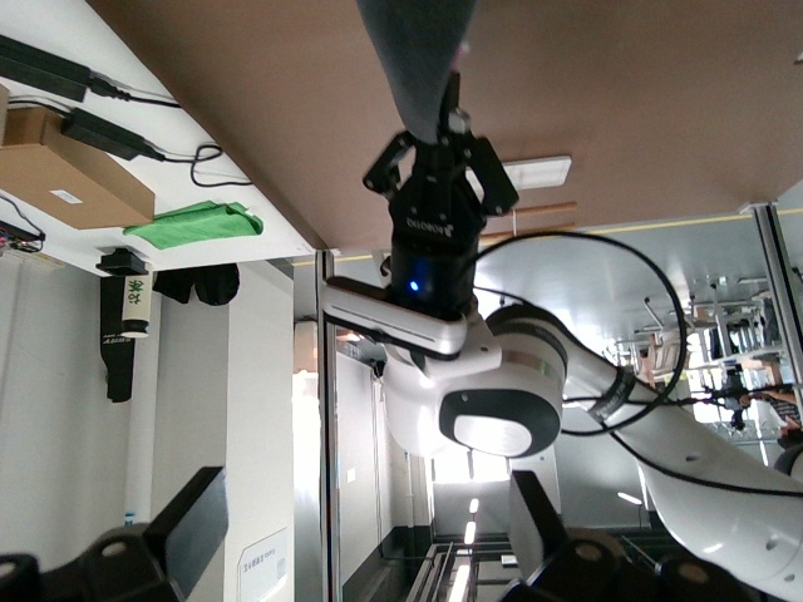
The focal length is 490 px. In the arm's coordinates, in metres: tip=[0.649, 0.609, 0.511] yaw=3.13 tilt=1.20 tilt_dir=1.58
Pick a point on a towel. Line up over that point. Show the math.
Towel: at (418, 57)
Where the gripper would land: above the picture
Offset right in the picture ≈ 0.033 m
Offset up in the picture ≈ -0.082 m
Picture right, in the arm's axes = (cos(yaw), sin(yaw)) = (cos(3.13), sin(3.13)) = (-1.000, 0.012)
Picture up, in the arm's axes = (-sin(yaw), cos(yaw)) = (-0.012, -1.000)
Move = offset right × picture right + offset up × picture up = 0.033 × (-1.000, 0.012) + (-0.082) × (-0.012, -1.000) = (-0.032, 0.082) m
Target = tip + move = (0.649, 0.609) + (-0.032, 0.082) = (0.617, 0.691) m
Distance to move = √((-0.032)² + 0.082²) = 0.088 m
Lined up before moving (within 0.02 m)? 0.088 ≥ 0.02, so no
